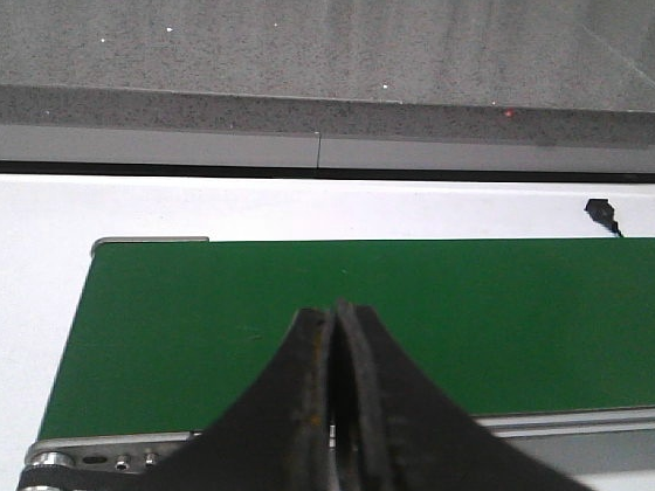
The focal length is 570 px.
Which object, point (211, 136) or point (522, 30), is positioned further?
point (522, 30)

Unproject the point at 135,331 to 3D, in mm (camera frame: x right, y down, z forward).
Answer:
(-116, 52, 352)

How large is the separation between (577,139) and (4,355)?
559 millimetres

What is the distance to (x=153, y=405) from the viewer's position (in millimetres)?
315

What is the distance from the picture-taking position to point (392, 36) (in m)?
0.690

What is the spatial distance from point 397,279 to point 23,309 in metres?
0.282

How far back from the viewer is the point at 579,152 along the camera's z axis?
626mm

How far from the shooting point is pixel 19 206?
0.534 metres

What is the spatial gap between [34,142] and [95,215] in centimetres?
10.4

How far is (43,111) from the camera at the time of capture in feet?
1.755

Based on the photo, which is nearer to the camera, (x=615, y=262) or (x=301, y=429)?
(x=301, y=429)

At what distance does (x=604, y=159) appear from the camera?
0.636 m

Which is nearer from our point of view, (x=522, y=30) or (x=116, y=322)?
(x=116, y=322)

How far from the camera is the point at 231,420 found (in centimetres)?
7.6

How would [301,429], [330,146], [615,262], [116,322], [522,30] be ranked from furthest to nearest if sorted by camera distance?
[522,30] > [330,146] > [615,262] > [116,322] > [301,429]

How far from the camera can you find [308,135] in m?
0.577

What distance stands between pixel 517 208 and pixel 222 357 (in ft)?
1.247

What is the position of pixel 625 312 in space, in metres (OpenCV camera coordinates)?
(0.204, 0.046, 0.398)

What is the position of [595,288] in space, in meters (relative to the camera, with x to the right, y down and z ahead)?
(0.192, 0.030, 0.414)

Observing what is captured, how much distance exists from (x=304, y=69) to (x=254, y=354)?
0.351m

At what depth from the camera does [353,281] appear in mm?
400

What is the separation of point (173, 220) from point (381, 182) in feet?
0.728

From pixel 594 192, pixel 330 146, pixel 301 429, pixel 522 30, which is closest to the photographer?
pixel 301 429
